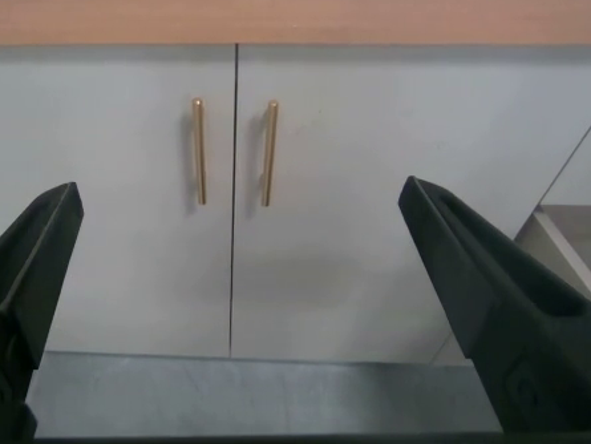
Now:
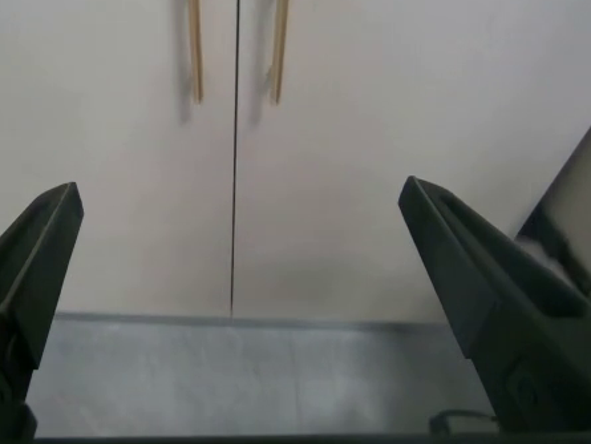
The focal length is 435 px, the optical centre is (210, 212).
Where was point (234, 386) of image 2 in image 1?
[231, 416]
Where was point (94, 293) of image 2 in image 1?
[107, 336]
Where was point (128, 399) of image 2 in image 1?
[136, 428]
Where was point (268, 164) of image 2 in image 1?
[261, 242]
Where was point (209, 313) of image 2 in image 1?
[209, 352]
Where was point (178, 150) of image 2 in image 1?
[184, 231]
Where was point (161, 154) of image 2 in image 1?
[169, 234]
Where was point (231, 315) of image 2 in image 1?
[230, 355]
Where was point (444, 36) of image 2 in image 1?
[403, 156]
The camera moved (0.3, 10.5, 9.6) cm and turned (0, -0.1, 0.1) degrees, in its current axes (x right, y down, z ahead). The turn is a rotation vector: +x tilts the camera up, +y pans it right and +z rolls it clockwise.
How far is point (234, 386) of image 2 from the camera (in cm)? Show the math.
Same point in image 1: (231, 416)
Lens distortion: small
Corrected for the turn = (231, 416) rotated by (0, 0.1, -0.1) degrees = (232, 416)
Disparity in y = 416 - 386 = 30 px
Pixels from centre = 416 - 212 = 204 px
Depth = (focal length · move down - pixels from centre · move ahead) / disparity = (435 · 10.5 - 204 · 9.6) / 30 = (4567.5 - 1958.4) / 30 = 2609.1 / 30 = 87.0 cm
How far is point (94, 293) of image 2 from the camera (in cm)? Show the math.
Same point in image 1: (107, 336)
Lens distortion: small
Corrected for the turn = (107, 336) rotated by (0, 0.1, -0.1) degrees = (108, 336)
Disparity in y = 336 - 293 = 43 px
Pixels from centre = 336 - 212 = 124 px
Depth = (focal length · move down - pixels from centre · move ahead) / disparity = (435 · 10.5 - 124 · 9.6) / 43 = (4567.5 - 1190.4) / 43 = 3377.1 / 43 = 78.5 cm
